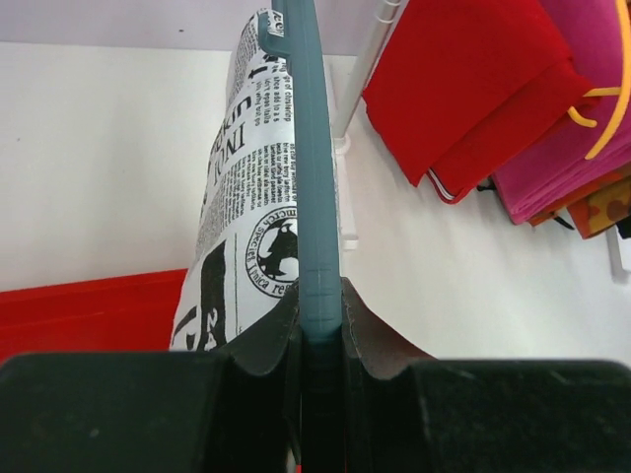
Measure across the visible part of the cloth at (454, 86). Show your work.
Actual span: about 27.0 cm
Opposite edges: (383, 138), (548, 18)
Apparent span = sqrt((548 - 383)^2 + (138 - 18)^2) = 204 px
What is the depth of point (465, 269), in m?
0.615
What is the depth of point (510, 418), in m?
0.030
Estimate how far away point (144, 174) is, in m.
0.563
